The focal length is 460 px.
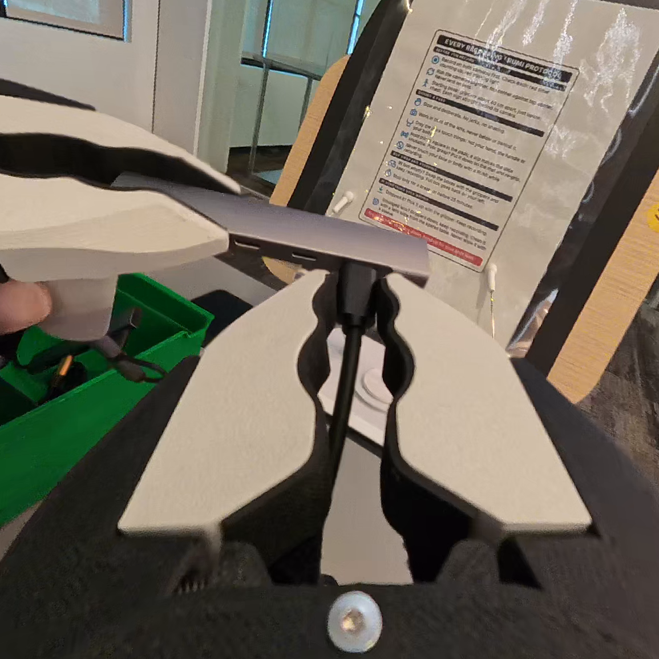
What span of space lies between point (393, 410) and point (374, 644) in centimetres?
3.8

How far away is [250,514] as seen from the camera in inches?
2.70

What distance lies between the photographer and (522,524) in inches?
2.52

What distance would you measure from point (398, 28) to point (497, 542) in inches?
17.83

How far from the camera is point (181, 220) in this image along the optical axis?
0.434 ft

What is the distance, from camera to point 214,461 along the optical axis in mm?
76

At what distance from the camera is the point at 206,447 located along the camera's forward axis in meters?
0.078

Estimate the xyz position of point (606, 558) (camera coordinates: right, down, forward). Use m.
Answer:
(0.036, 0.029, 0.059)

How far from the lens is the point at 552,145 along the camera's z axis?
0.353 m

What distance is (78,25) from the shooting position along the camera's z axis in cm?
273.0

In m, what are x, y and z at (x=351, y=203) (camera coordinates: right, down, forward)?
(0.023, -0.122, 0.430)

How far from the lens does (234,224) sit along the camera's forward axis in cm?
14.4

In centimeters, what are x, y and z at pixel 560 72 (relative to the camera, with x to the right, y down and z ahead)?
(18.8, -20.9, 34.6)

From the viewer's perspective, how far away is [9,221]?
4.58 inches
